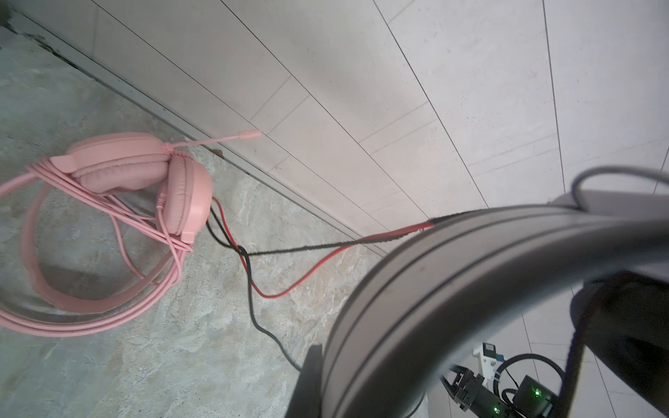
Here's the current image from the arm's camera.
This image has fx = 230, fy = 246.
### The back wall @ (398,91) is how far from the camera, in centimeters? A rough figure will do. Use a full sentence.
The back wall @ (398,91) has a depth from the camera of 34 centimetres.

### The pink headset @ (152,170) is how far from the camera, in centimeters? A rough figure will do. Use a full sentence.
The pink headset @ (152,170) has a depth from the camera of 27 centimetres.

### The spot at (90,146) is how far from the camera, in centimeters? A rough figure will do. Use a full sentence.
The spot at (90,146) has a depth from the camera of 24 centimetres.

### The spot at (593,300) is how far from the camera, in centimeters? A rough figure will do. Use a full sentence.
The spot at (593,300) has a depth from the camera of 10 centimetres.

